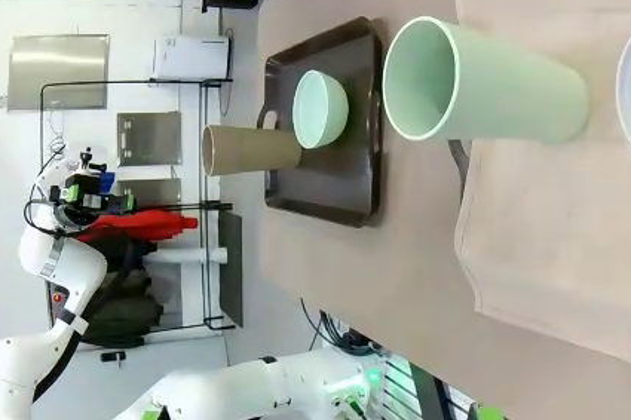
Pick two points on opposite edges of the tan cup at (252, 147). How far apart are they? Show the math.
Physical size ~ 6.9 cm
Endpoints: (252, 129), (252, 171)
Size in pixels = 171 - 129 = 42 px
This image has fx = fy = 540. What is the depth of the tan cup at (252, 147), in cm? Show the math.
Distance = focal length * physical size / size in pixels = 540 * 6.9 / 42 = 88.7 cm
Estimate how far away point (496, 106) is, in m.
0.34
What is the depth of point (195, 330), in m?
4.95
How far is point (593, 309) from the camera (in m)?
0.41
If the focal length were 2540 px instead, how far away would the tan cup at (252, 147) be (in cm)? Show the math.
Distance = focal length * physical size / size in pixels = 2540 * 6.9 / 42 = 417.3 cm
